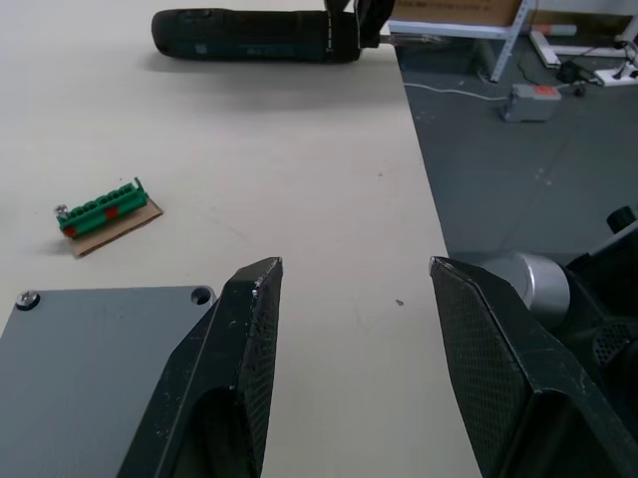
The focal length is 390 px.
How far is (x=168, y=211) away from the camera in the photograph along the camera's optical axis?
235 mm

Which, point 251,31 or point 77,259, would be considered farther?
point 251,31

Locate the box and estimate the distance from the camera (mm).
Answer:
(95, 378), 122 mm

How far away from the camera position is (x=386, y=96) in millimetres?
315

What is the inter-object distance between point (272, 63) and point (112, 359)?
28.0 centimetres

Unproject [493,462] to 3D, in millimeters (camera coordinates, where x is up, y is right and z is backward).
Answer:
(-37, 29, -64)

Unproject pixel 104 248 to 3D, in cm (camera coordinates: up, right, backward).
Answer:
(-0.6, -12.0, -21.7)

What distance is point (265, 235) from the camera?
8.99 inches

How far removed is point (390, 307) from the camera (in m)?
0.206

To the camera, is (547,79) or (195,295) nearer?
(195,295)

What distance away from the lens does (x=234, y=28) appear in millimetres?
308

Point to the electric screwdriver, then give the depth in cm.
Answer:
(249, 36), 31.1 cm

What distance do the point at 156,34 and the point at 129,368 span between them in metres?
0.284

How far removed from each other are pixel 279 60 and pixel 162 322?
0.881 feet

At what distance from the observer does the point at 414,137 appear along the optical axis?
289 mm

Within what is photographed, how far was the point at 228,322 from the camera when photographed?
6.7cm

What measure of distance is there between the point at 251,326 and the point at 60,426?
0.090m

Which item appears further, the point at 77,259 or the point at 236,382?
the point at 77,259

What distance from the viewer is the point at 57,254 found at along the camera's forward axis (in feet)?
0.706
